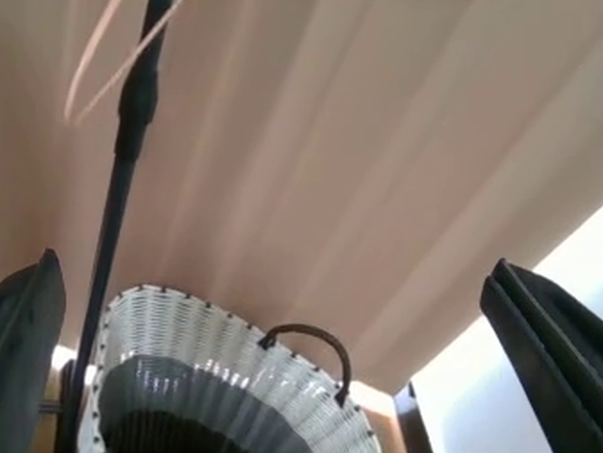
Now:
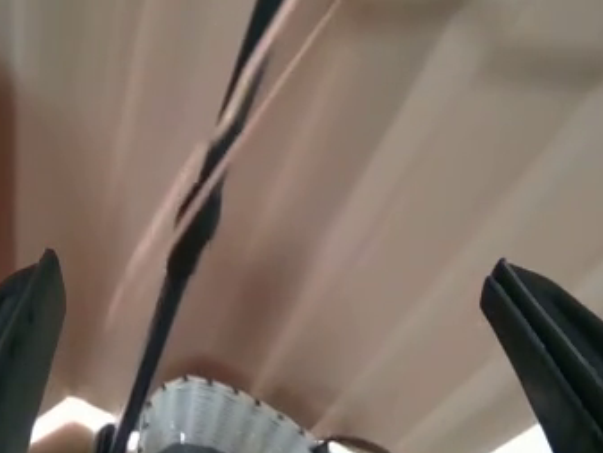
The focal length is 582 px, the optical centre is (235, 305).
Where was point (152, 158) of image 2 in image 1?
[91, 72]
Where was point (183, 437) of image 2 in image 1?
[141, 349]
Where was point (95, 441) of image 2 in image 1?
[59, 376]
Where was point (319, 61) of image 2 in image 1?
out of view
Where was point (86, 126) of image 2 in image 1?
[26, 41]
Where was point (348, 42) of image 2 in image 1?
out of view
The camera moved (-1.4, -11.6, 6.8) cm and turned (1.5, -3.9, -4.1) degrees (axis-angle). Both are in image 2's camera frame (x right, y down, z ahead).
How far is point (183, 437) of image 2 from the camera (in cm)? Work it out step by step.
Match in image 1: (141, 349)
Lens distortion: small
Corrected for the turn = (141, 349) rotated by (-1.5, 3.9, 4.1) degrees = (178, 359)
Disparity in y = 359 - 437 = -78 px
Pixels from centre = 359 - 305 = 54 px
Depth = (focal length * move down - pixels from centre * move ahead) / disparity = (582 * (-11.6) - 54 * 6.8) / (-78) = (-6751.2 - 367.2) / (-78) = -7118.4 / (-78) = 91.3 cm
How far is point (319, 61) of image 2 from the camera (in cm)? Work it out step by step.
Match in image 1: out of view, so can't triangulate
Depth by eye ≈ 63.5 cm
